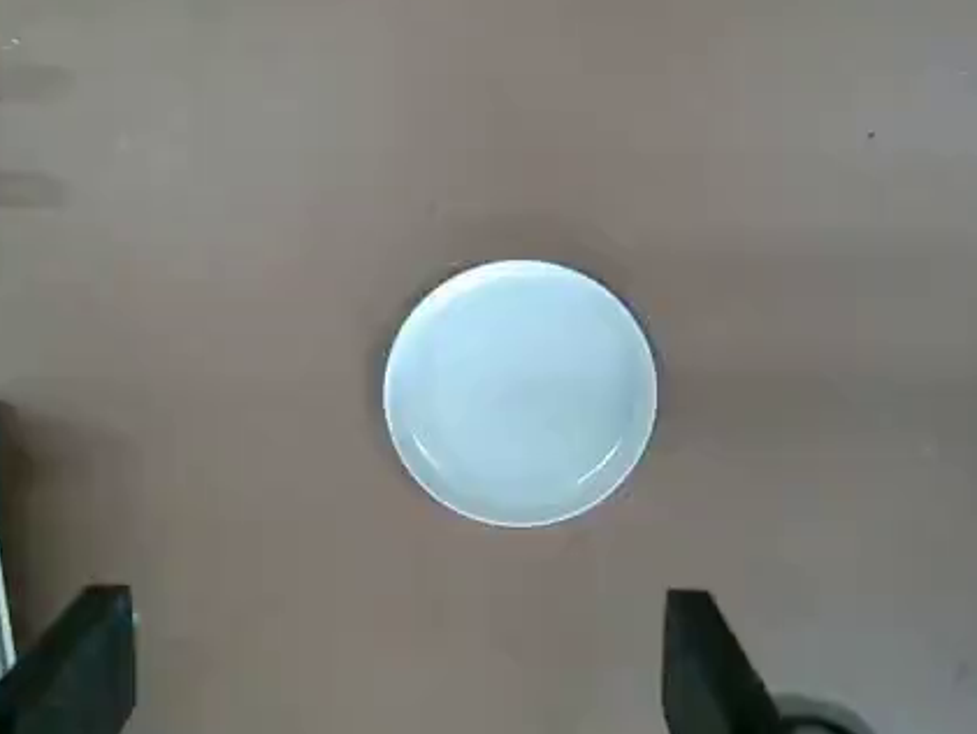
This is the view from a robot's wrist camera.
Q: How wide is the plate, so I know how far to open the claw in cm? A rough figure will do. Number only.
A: 18
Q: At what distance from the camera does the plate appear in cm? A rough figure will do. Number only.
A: 62
